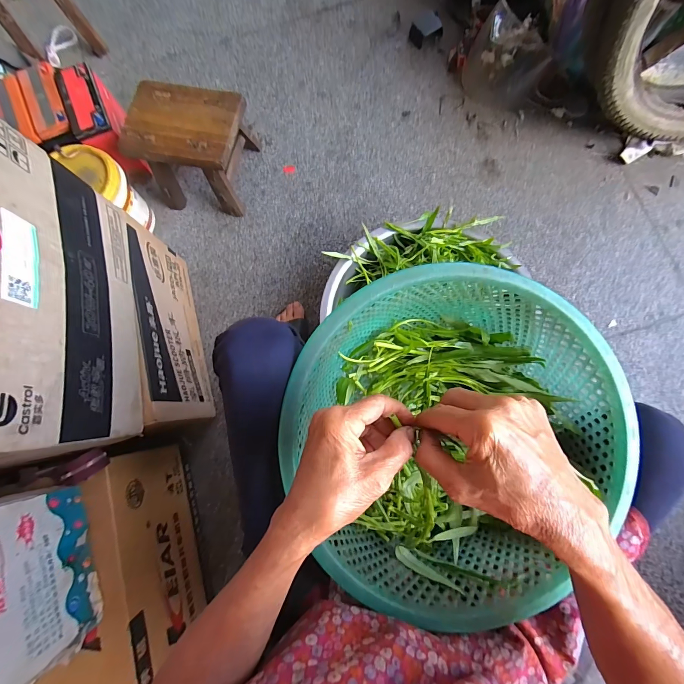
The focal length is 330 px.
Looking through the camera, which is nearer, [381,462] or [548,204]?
[381,462]

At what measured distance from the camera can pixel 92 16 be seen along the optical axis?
3.626 feet

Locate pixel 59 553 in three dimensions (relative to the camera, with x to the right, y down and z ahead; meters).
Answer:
(-0.372, 0.279, 0.440)

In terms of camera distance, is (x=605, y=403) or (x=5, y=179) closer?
(x=605, y=403)

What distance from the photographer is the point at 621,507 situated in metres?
0.33

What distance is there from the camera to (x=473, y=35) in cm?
91.2

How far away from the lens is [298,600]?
13.18 inches

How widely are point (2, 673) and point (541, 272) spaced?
3.519 feet

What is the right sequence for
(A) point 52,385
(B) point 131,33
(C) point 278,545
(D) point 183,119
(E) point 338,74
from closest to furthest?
(C) point 278,545, (A) point 52,385, (D) point 183,119, (E) point 338,74, (B) point 131,33

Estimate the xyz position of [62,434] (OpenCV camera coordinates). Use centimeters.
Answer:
(-32.6, 10.8, 39.0)

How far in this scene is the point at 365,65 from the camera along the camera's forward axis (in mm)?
955

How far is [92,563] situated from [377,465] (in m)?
0.50

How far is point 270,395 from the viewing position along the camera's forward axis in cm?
32.4

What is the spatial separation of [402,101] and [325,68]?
250 mm

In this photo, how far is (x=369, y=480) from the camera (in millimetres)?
236

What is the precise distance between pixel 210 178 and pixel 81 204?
323 mm

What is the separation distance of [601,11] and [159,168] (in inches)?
38.48

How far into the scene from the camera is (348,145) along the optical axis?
35.30 inches

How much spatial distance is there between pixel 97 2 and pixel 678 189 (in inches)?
72.67

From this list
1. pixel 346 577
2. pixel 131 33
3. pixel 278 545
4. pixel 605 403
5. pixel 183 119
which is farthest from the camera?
pixel 131 33

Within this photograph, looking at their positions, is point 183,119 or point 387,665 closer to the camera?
point 387,665

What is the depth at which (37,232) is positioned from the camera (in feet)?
1.34

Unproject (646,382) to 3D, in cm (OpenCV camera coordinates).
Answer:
(67.4, 8.9, 74.0)
